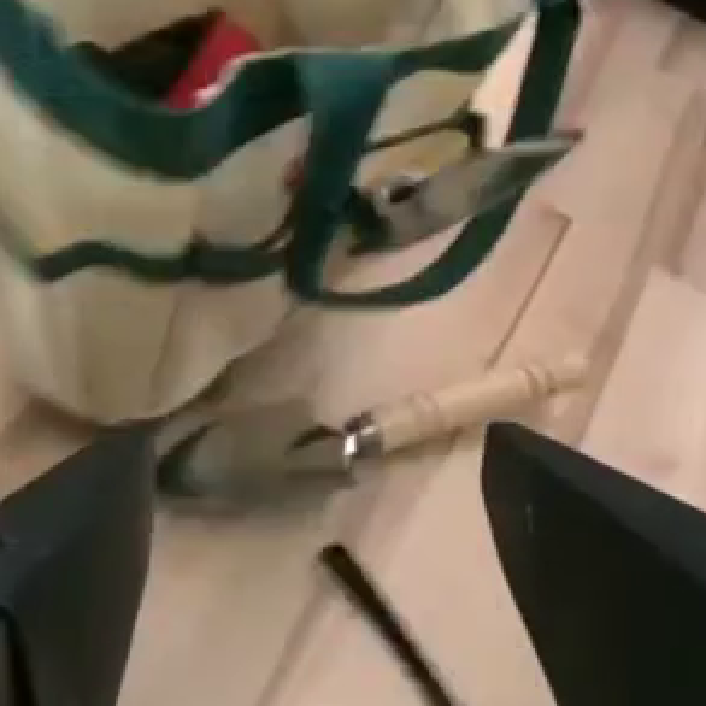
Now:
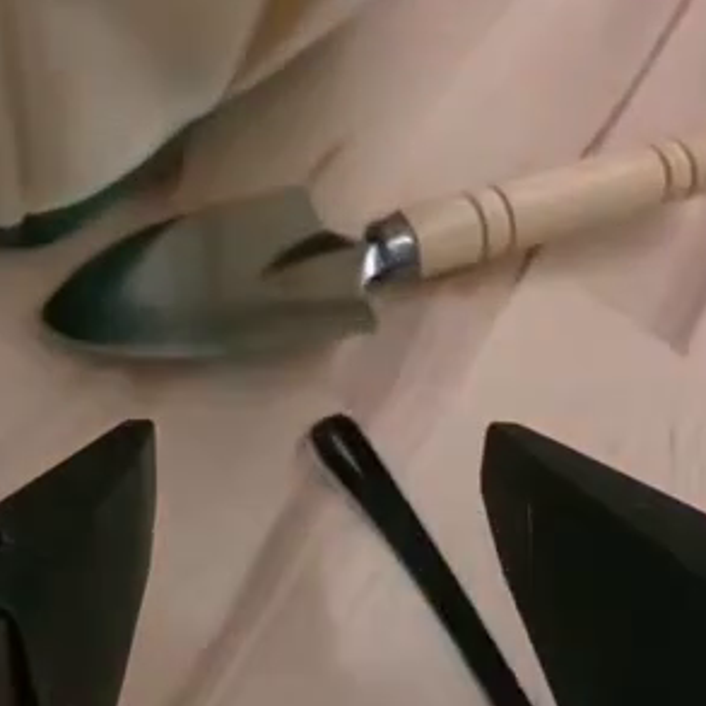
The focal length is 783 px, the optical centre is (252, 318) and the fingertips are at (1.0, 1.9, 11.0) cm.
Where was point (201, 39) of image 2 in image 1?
[250, 324]
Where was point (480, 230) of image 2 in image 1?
[419, 421]
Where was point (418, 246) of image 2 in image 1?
[380, 433]
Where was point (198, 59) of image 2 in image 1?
[246, 333]
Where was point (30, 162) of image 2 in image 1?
[149, 391]
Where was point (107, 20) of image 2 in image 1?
[208, 322]
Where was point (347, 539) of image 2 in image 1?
[347, 627]
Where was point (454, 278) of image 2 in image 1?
[405, 452]
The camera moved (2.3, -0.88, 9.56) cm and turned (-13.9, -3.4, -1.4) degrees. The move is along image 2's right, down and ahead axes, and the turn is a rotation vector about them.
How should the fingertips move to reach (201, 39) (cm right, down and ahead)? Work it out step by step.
Match in image 1: (250, 324)
Lens distortion: small
Without the rotation = (250, 324) rotated by (13.9, 3.4, 1.4) degrees = (300, 131)
Parallax in x = 300 - 201 = 99 px
Pixels from centre = 300 - 252 = 48 px
Depth = (focal length * move right - pixels from centre * move ahead) / parallax = (783 * 2.3 - 48 * 9.56) / 99 = (1800.9 - 458.88) / 99 = 1342.02 / 99 = 13.6 cm
Right of the camera = (x - centre x) * depth / focal length = (201 - 252) * 13.6 / 783 = -0.9 cm
Down from the camera = (y - centre y) * depth / focal length = (39 - 318) * 13.6 / 783 = -4.8 cm
Offset = (right, down, depth) - fingertips = (-0.9, -4.8, 13.6) - (1.0, 1.9, 11.0) = (-1.9, -6.7, 2.6) cm
Between the fingers? no
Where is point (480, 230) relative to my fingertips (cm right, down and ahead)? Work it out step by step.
Match in image 1: (419, 421)
Lens distortion: small, but the point shifts too little to triangulate reliably
Depth: about 18.1 cm
Right of the camera = (x - centre x) * depth / focal length = (480 - 252) * 18.1 / 783 = 5.3 cm
Down from the camera = (y - centre y) * depth / focal length = (230 - 318) * 18.1 / 783 = -2.0 cm
Offset = (right, down, depth) - fingertips = (5.3, -2.0, 18.1) - (1.0, 1.9, 11.0) = (4.3, -3.9, 7.1) cm
Between the fingers? no
